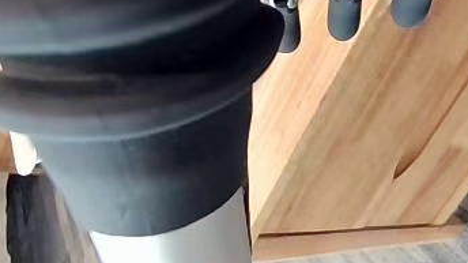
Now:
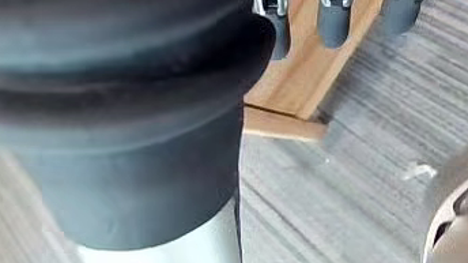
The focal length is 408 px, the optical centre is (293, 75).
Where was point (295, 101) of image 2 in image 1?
[431, 206]
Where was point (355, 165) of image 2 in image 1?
out of view
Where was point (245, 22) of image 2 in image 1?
on the gripper
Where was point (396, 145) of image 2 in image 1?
out of view
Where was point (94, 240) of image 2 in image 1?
on the gripper
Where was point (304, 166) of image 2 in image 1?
out of view
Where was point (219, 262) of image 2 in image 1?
on the gripper
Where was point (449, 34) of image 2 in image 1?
out of view
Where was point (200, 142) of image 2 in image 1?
on the gripper
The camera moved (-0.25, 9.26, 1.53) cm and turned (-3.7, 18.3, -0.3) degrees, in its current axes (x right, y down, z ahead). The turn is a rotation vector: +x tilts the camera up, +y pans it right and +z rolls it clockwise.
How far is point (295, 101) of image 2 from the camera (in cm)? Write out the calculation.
Same point in image 1: (431, 206)
Lens distortion: small
With the camera's turn undone = (431, 206) rotated by (3.7, -18.3, 0.3) degrees = (294, 172)
Parallax in y = 172 − 101 = 71 px
Pixels from centre = 172 − 75 = 97 px
Depth = (focal length × move down − pixels from centre × move ahead) / parallax = (408 × 9.26 − 97 × 1.53) / 71 = (3778.08 − 148.41) / 71 = 3629.67 / 71 = 51.1 cm
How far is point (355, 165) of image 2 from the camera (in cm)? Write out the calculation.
Same point in image 1: out of view, so can't triangulate
Depth by eye ≈ 59.2 cm
